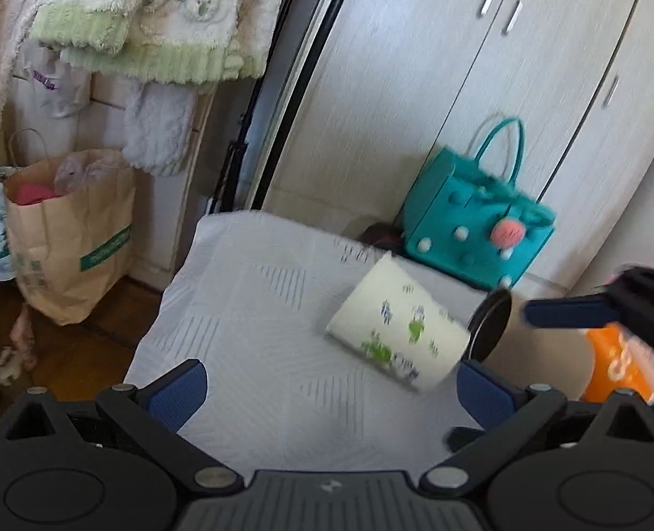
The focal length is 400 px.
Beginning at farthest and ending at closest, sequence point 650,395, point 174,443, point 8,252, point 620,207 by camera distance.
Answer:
1. point 620,207
2. point 8,252
3. point 650,395
4. point 174,443

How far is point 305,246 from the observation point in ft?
1.167

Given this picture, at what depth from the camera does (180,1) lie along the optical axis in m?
0.396

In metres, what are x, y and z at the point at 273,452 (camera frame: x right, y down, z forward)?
(-0.027, 0.095, 0.184)

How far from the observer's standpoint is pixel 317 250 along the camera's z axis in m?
0.357

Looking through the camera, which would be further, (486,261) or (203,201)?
(203,201)

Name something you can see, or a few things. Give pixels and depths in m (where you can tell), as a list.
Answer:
- white cup (395, 332): 0.238 m
- orange cup (617, 367): 0.299 m
- teal bag (475, 233): 0.756 m
- paper bag (70, 240): 0.681 m
- brown cup (496, 322)
- table (239, 326): 0.244 m

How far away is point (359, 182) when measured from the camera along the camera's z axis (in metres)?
0.899

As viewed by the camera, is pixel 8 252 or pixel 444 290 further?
pixel 8 252

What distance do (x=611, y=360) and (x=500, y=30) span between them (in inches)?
29.20

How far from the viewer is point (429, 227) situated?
0.769 meters

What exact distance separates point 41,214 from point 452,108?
88.4 centimetres

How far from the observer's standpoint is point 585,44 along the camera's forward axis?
2.309ft

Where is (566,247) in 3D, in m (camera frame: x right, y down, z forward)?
(0.729, -0.058, 1.047)

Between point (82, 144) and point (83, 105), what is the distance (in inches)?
4.94

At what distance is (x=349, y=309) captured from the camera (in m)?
0.241

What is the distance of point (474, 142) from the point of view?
85.3 cm

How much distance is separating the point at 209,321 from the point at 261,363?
4.0cm
